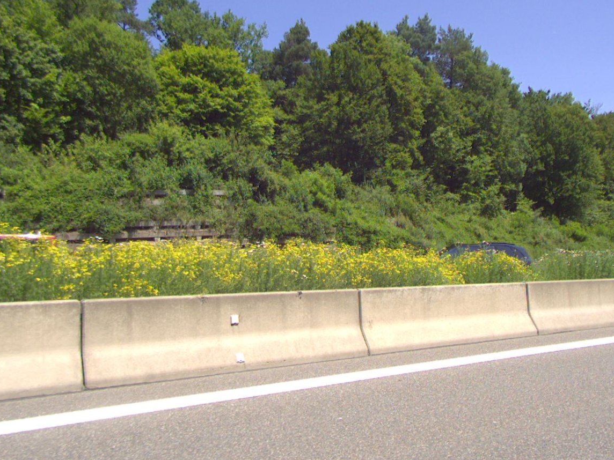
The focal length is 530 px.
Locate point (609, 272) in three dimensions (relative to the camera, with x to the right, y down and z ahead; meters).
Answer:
(6.58, 0.89, 11.72)

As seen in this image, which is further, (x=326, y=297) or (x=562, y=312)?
(x=562, y=312)

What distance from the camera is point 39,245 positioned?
586 centimetres

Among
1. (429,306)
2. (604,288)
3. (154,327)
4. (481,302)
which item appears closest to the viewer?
(154,327)

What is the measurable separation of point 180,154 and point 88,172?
548 cm

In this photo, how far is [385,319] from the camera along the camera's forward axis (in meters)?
7.30

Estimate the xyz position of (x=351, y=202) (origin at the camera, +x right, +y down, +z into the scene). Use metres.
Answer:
(3.17, -1.86, 38.47)

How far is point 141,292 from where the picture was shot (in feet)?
18.7

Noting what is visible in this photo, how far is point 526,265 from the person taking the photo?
35.4 ft

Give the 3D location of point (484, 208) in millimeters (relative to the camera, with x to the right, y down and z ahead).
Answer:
(17210, -1985, 52013)

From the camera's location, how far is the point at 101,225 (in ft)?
87.9

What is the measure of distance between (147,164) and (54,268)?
80.9ft

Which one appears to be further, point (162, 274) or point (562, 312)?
point (562, 312)

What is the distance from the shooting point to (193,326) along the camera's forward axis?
581 centimetres

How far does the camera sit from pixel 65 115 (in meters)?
32.4

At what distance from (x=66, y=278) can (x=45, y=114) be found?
2945 centimetres

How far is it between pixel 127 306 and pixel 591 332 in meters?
7.21

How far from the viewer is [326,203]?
118 ft

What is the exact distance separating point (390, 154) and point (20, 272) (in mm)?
40656

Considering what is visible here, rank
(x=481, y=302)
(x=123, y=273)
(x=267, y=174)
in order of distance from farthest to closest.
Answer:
(x=267, y=174) > (x=481, y=302) > (x=123, y=273)

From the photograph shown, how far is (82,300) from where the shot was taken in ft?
17.3

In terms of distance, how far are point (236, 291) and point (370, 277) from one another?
226 centimetres

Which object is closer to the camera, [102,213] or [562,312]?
[562,312]
